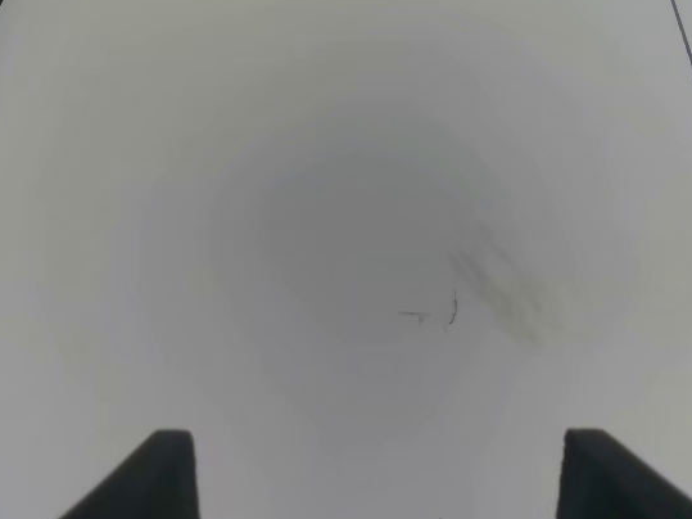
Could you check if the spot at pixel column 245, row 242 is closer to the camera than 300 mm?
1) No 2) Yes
1
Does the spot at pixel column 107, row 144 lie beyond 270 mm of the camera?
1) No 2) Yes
2
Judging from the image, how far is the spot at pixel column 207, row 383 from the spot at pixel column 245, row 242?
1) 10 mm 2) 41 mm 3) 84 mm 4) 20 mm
3
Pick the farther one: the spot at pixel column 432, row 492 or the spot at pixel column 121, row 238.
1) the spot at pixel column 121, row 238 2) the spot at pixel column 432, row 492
1
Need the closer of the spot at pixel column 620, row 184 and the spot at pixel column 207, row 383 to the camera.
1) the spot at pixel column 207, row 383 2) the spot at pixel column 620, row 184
1
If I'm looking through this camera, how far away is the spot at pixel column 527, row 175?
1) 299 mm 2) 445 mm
2
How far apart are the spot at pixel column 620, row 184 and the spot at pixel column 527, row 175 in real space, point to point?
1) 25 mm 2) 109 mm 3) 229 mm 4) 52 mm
4
